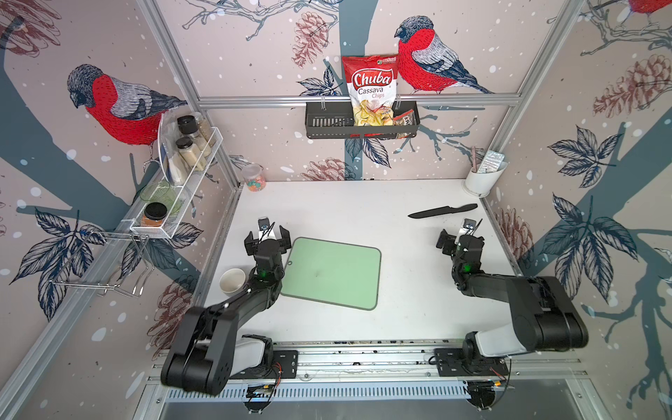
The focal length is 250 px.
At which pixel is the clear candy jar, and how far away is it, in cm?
(255, 180), 118.3 cm
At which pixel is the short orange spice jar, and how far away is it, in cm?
(154, 213), 60.0 cm
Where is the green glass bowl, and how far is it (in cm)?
(161, 192), 71.4 cm
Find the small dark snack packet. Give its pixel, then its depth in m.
(407, 119), 0.869 m
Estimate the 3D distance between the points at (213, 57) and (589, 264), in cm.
131.0
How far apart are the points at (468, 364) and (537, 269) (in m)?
0.467
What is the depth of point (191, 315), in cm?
45.1
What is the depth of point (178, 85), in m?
0.872
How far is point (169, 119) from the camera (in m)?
0.702
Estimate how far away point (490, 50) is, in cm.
84.2
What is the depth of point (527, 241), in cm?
94.5
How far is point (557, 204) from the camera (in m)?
0.810
